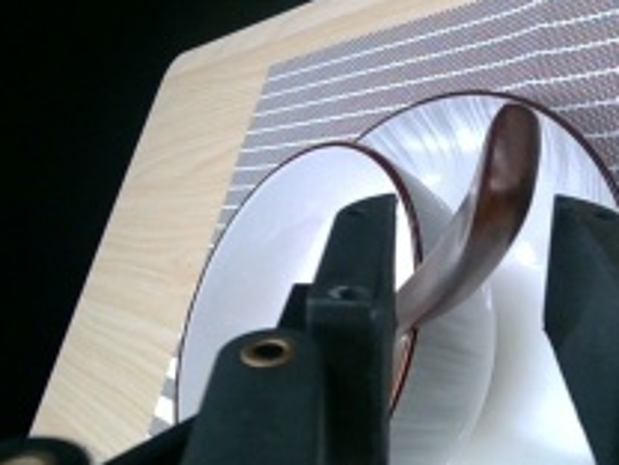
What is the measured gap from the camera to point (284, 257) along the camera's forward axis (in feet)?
0.773

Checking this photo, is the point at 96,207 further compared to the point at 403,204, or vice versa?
the point at 96,207

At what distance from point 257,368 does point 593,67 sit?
0.666ft

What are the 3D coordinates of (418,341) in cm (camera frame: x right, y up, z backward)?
(2.6, -2.5, -15.0)

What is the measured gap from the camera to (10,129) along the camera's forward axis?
1.072 metres

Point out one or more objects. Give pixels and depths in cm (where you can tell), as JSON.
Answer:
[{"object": "brown spoon", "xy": [501, 180]}, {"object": "white saucer", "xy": [587, 159], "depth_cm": 17.7}, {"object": "white bowl", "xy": [287, 213], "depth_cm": 22.9}]

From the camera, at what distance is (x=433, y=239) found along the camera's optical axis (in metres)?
0.164

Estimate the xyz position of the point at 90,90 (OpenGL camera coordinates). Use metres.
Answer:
(-0.366, 0.242, -1.155)

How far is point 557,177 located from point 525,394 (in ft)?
0.230

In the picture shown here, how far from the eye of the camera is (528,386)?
19.6 cm

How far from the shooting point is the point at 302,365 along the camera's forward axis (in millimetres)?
68

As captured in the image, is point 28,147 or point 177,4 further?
point 177,4

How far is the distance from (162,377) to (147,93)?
0.902 meters

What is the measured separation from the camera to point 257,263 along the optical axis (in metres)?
0.236

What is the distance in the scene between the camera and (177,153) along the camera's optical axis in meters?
0.514

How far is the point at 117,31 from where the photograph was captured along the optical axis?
1184 mm

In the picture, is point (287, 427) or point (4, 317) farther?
point (4, 317)

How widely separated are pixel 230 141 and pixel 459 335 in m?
0.310
